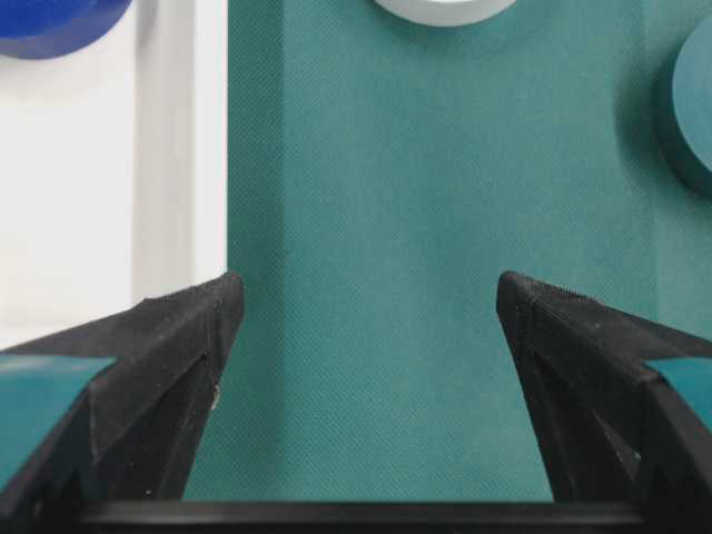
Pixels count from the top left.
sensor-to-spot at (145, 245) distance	0.24 m
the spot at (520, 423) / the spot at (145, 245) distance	0.14 m
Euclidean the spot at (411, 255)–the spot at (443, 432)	0.06 m
